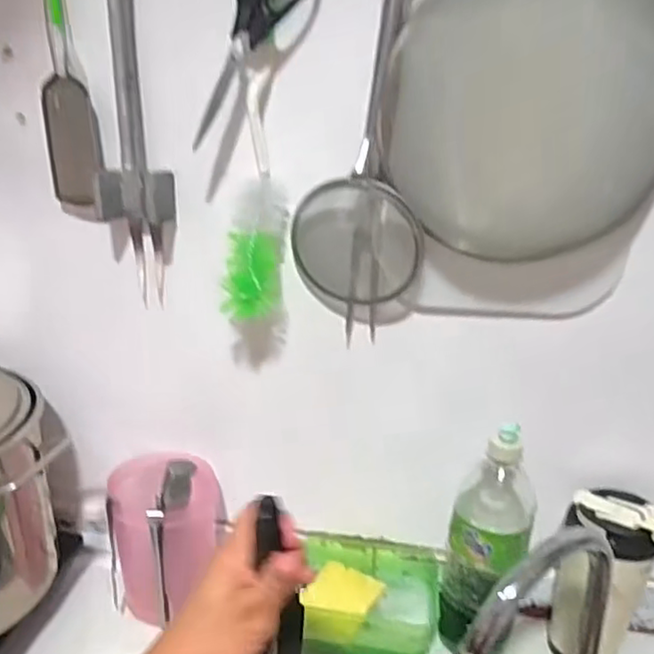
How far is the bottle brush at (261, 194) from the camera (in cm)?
57.4
